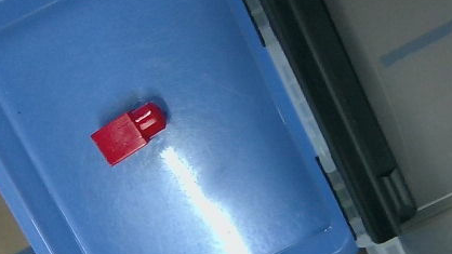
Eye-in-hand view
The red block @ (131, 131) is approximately 3.1 cm in width.
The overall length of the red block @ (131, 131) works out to 5.9 cm.
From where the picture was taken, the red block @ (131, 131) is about 41.0 cm away.
